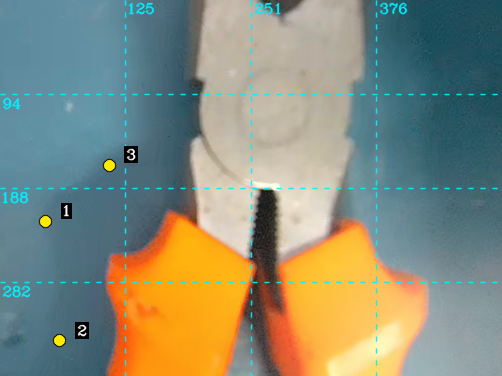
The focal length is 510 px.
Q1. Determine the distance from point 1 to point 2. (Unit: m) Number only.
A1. 0.02

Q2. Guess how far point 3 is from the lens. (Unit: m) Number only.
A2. 0.09

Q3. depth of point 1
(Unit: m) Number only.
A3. 0.08

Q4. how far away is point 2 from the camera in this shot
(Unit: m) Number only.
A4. 0.09

